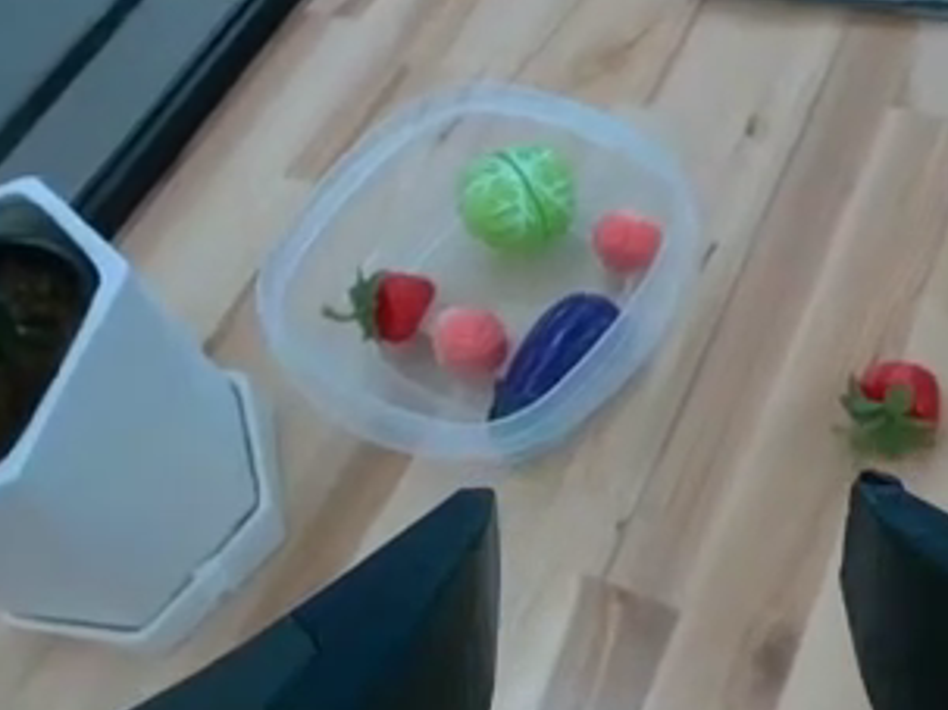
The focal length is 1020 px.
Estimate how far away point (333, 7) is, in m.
0.608
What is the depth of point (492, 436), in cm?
37.9
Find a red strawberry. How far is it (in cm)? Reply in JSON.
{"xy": [389, 292], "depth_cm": 43.8}
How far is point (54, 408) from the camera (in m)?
0.302
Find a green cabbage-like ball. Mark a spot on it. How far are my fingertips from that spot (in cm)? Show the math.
Where the fingertips would meet: pixel (664, 529), depth ≈ 11.0 cm
Green cabbage-like ball: pixel (514, 204), depth ≈ 43.6 cm
Ahead = object depth - fingertip depth = 43.6 - 11.0 = 32.6 cm
Right of the fingertips ≈ -3.4 cm
Down from the fingertips ≈ -8.2 cm
Total distance = √(ahead² + right² + down²) = √(32.6² + (-3.4)² + (-8.2)²) = 33.8 cm
